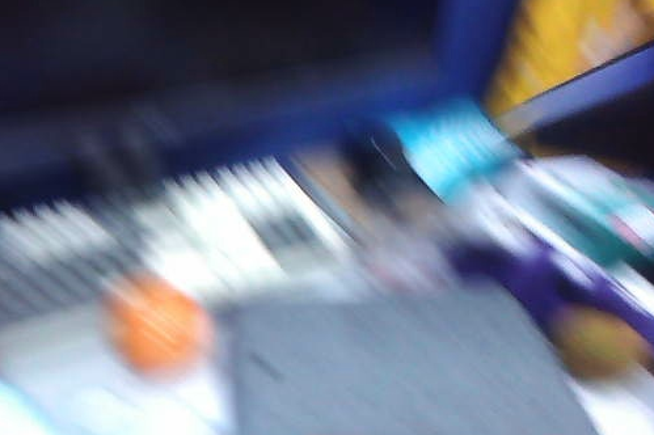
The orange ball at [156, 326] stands 6 cm high.
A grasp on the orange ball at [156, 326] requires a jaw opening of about 7 cm.
